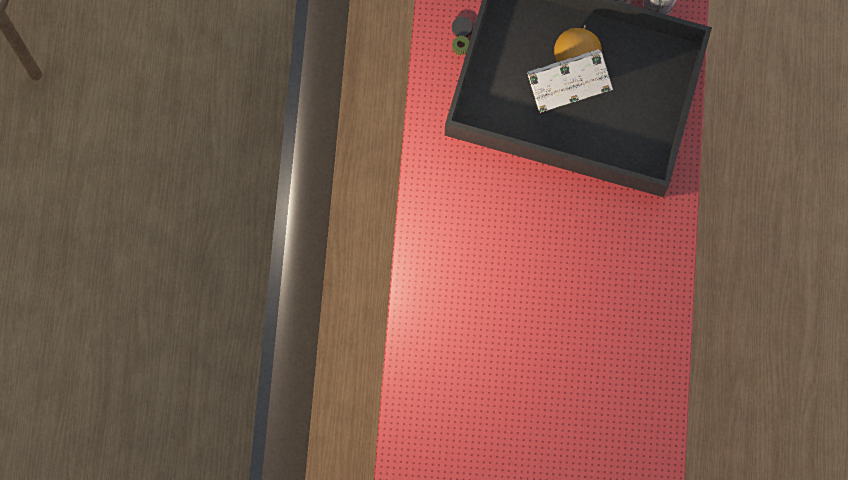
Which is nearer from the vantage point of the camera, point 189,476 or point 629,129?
point 629,129

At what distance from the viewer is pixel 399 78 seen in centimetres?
435.2

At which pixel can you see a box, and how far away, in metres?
(569, 80), 3.353 metres

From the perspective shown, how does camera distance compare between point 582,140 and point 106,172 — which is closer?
point 582,140

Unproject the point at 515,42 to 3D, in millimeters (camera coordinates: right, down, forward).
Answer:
(163, -352, 3498)

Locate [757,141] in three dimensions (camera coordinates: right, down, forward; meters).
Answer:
(0.735, -0.217, 4.326)

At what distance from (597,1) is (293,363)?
2.770ft

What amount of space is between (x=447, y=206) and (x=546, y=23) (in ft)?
1.247

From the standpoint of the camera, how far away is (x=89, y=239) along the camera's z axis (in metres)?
4.266

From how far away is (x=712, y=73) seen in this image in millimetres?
4360

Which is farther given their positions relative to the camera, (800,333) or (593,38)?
(800,333)

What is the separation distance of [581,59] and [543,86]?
0.260 ft

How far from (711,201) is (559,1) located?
94.9 centimetres

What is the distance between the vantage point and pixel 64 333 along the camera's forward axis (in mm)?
4221

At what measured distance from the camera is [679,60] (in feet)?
11.458

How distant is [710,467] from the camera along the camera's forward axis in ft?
13.672

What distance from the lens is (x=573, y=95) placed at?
132.17 inches

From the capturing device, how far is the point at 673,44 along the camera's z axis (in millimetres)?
3499

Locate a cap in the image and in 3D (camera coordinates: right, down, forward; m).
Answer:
[462,26], at (0.069, -0.380, 3.494)
